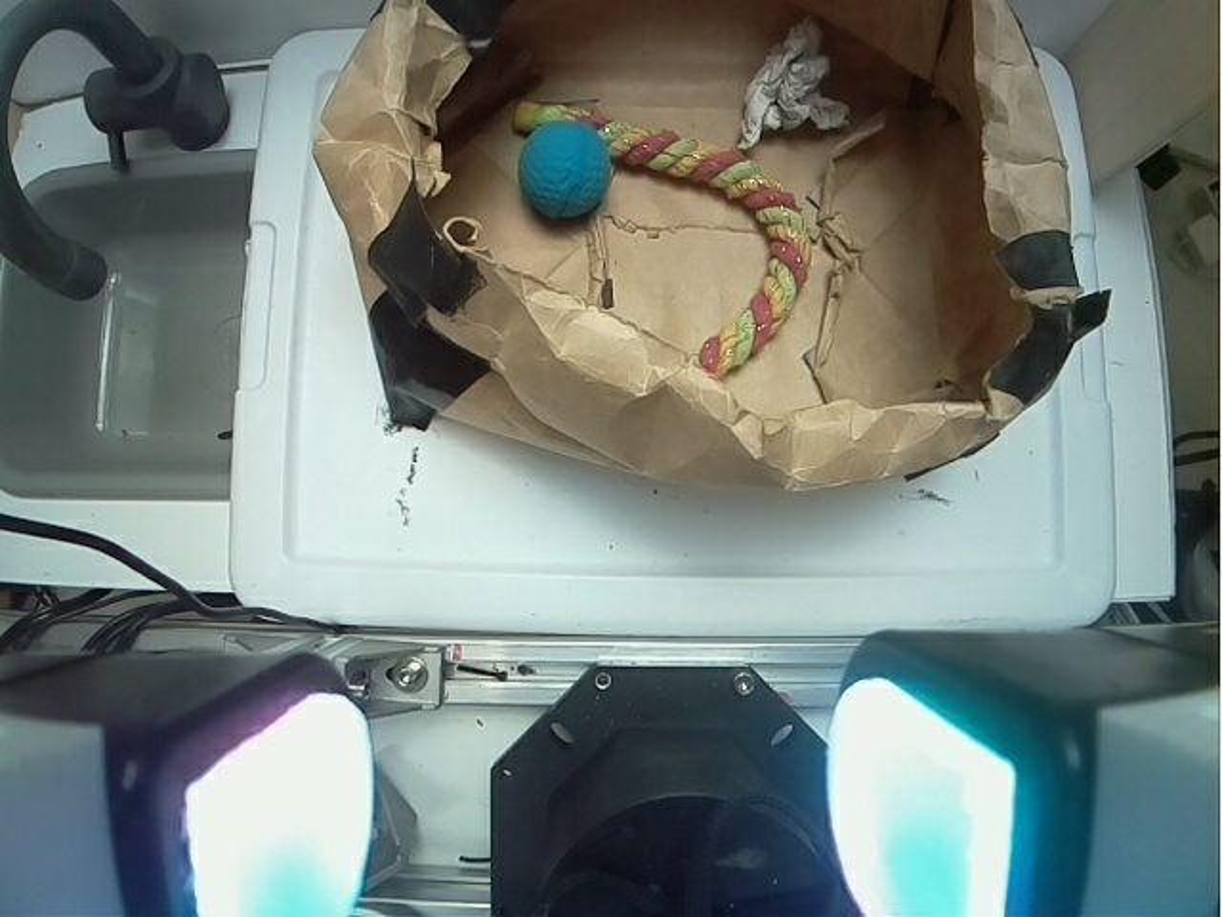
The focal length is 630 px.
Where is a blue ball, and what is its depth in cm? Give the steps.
Pixel: (566, 170)
Edges: (565, 121), (565, 220)
Apparent size = 220 - 121 = 99 px
Real size ≈ 4.3 cm
Distance = focal length · real size / apparent size = 630 · 4.3 / 99 = 27.4 cm
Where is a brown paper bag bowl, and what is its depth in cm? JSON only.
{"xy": [573, 402], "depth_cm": 20.1}
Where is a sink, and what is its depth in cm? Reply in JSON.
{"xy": [115, 327], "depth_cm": 30.7}
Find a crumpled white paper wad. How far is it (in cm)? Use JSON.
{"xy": [789, 81], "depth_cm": 27.4}
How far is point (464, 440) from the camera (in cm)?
29.2
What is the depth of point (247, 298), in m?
0.298
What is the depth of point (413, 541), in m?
0.288
